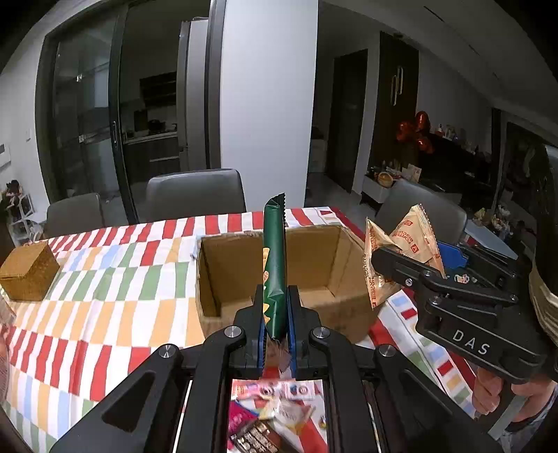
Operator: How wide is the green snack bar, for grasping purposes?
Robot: 1.1 centimeters.
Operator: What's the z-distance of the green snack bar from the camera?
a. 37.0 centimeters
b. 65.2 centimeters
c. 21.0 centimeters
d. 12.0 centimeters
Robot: d
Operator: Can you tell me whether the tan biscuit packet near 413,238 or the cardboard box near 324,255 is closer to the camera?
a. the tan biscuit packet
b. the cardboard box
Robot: a
